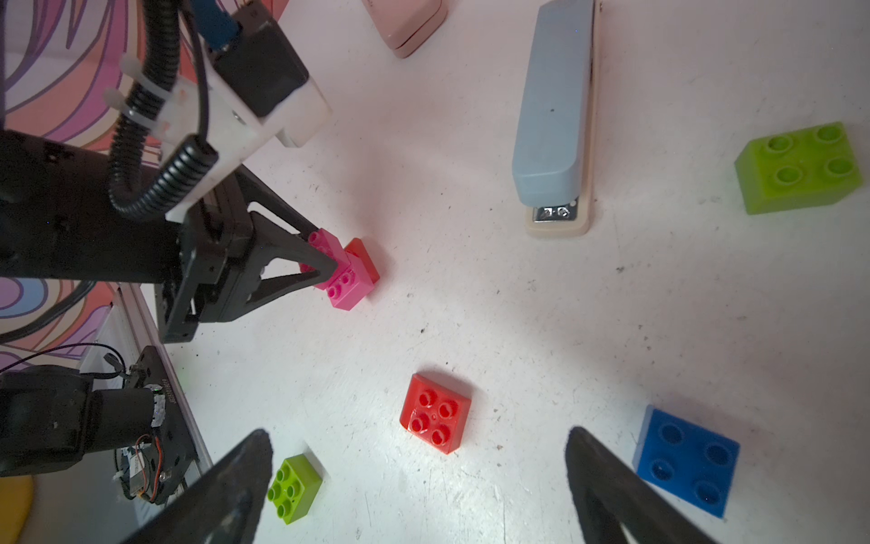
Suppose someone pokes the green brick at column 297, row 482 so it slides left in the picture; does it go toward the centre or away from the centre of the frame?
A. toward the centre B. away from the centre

B

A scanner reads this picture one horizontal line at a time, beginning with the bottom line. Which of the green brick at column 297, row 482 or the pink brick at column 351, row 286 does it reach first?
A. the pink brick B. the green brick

B

